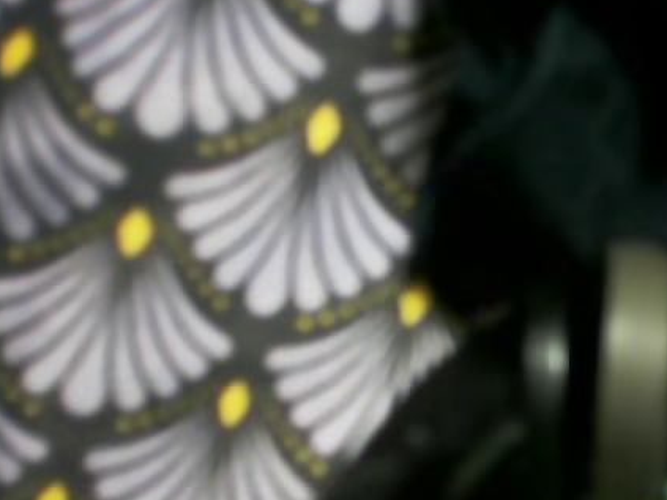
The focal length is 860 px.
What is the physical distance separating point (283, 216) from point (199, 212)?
0.01 meters

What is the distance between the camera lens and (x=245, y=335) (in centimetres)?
12.2

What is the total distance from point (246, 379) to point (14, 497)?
0.116 feet

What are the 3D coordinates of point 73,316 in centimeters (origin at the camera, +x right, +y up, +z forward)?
(-3.2, -0.9, 12.7)

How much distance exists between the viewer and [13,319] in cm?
12.9

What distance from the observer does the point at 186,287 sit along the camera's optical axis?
124 mm

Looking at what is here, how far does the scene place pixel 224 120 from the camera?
0.12m

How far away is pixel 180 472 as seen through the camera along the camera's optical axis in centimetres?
12.5

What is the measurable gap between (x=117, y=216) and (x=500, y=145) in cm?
5.1

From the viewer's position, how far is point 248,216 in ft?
0.40

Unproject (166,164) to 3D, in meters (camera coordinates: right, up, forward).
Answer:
(-0.020, 0.010, 0.124)

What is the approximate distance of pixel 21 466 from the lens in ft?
0.42

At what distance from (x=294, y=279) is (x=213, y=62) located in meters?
0.03

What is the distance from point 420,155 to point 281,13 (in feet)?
0.08

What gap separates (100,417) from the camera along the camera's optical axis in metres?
0.13

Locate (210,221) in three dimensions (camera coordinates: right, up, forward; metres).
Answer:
(-0.015, 0.003, 0.123)

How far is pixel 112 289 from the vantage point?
0.413 ft
